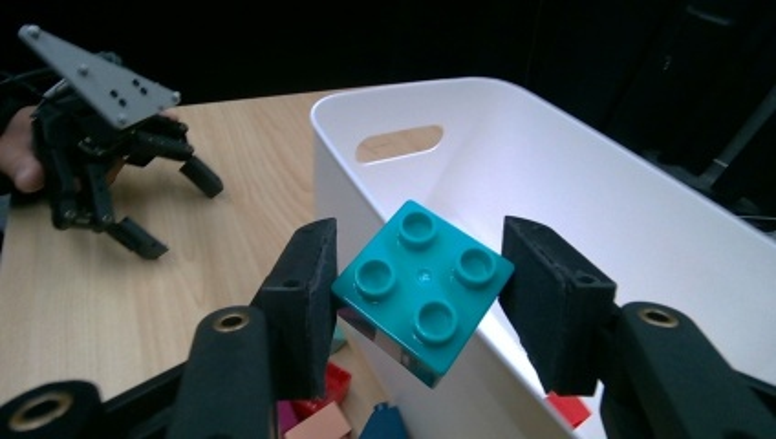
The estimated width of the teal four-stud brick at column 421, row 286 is 0.03 metres.
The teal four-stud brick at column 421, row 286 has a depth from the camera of 0.09 metres.
